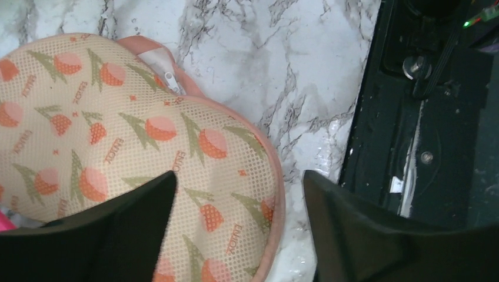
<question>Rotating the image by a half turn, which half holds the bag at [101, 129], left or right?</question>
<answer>right</answer>
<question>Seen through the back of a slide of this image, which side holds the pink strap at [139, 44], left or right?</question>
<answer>right</answer>
